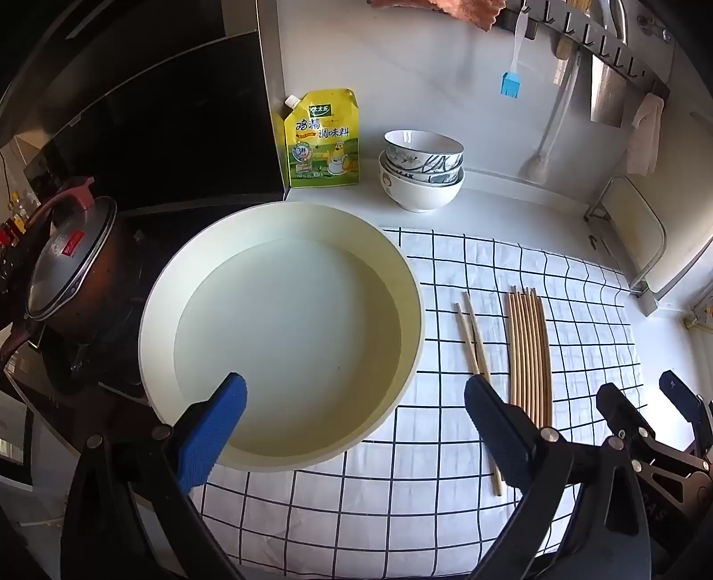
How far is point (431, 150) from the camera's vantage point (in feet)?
1.213

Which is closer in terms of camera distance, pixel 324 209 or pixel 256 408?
pixel 256 408

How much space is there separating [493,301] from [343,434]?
25.0cm

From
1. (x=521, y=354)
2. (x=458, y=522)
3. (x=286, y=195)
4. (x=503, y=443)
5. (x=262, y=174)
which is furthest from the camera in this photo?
(x=286, y=195)

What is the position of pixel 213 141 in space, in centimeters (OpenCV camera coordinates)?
(-22.3, -24.7, 33.4)

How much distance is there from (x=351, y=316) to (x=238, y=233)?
6.99 inches

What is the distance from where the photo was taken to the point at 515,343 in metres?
0.295

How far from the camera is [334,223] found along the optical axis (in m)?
0.315

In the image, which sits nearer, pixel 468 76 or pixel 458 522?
pixel 458 522

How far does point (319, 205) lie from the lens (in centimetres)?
30.3

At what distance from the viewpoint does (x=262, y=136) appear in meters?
0.338

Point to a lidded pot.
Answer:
[67,263]

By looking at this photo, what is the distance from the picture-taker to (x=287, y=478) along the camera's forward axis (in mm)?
217

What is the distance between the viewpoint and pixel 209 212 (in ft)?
1.403

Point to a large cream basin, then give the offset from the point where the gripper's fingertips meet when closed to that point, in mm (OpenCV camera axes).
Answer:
(285, 330), offset (-73, -1, 150)

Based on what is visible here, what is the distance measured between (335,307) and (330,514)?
21.8 centimetres

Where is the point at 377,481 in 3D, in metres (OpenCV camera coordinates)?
(0.021, 0.175, 0.220)

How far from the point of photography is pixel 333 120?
377 mm

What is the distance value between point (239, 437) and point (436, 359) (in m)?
0.221
